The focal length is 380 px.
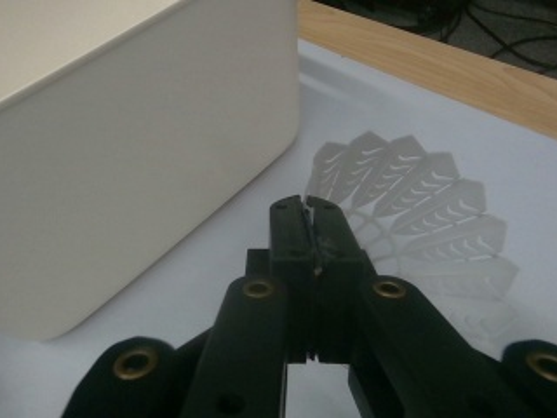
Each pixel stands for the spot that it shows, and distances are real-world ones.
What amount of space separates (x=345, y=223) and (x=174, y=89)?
0.385 ft

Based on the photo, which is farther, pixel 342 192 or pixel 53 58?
pixel 53 58

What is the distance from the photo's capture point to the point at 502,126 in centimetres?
29.0

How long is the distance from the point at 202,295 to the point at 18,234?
109mm

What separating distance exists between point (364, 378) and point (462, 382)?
0.022 m

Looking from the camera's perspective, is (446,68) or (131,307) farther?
(446,68)

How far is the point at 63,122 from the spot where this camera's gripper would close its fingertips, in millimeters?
101

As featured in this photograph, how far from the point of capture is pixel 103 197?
17.8 cm

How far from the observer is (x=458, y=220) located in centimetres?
15.9

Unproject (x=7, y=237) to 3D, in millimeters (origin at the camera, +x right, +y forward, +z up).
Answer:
(-114, 154, -12)

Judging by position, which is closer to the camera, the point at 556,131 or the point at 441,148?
the point at 441,148

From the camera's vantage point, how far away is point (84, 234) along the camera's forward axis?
183 millimetres

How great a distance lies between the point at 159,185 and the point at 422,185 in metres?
0.131

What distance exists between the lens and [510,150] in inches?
10.86

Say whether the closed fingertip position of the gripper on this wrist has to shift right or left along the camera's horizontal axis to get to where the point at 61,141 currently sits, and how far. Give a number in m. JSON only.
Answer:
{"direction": "left", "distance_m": 0.091}

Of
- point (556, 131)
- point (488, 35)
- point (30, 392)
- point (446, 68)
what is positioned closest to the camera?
point (30, 392)

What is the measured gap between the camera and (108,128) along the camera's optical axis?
0.523 ft

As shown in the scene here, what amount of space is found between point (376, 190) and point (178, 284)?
0.141 meters

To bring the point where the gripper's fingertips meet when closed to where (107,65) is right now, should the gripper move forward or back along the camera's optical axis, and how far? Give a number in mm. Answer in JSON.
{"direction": "forward", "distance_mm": 30}

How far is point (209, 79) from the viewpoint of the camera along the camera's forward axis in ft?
0.614

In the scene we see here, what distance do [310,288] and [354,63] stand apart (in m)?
0.321

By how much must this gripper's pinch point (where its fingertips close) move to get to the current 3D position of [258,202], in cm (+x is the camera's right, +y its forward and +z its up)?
(-1.9, 15.9, 1.1)

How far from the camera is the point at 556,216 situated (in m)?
0.240

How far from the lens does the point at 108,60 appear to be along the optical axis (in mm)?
142

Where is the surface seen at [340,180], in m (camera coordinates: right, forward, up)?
(0.027, 0.170, 0.013)

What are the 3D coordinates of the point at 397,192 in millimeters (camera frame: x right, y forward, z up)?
(52, 167, 7)

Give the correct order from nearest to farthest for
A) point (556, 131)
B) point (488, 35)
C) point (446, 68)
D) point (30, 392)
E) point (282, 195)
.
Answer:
1. point (30, 392)
2. point (282, 195)
3. point (556, 131)
4. point (446, 68)
5. point (488, 35)
